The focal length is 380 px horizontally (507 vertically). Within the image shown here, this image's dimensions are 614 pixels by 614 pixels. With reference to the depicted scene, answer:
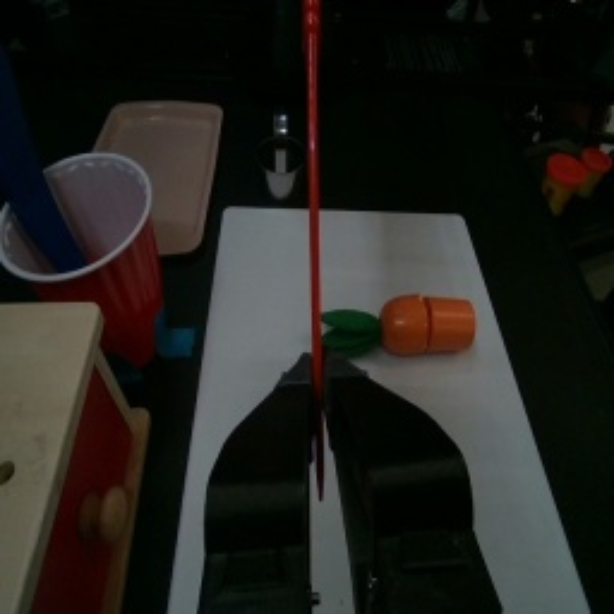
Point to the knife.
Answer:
[312, 229]

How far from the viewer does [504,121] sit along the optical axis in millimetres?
535

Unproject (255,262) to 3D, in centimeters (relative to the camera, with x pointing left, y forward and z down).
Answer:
(5.4, 38.5, -3.6)

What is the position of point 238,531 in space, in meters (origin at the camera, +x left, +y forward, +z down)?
(0.013, 0.069, 0.031)

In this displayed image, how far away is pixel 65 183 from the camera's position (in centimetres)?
28.8

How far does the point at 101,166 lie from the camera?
0.292 metres

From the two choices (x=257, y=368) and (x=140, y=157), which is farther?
(x=140, y=157)

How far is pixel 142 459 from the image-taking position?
0.922 feet

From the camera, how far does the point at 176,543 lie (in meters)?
0.261

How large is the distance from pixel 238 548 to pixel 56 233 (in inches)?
11.05

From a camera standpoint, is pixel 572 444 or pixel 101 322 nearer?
pixel 101 322

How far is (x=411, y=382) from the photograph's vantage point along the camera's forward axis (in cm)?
32.8

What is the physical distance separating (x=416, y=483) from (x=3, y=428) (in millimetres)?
202

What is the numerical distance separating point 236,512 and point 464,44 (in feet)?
2.453

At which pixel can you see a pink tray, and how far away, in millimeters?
[154, 140], 482 millimeters

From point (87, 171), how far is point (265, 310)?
16.9cm

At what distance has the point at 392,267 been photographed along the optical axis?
1.282ft

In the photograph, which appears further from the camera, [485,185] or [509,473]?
[485,185]

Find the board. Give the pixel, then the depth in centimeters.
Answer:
(502,464), 29.8 centimeters

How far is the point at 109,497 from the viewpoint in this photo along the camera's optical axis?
212 mm
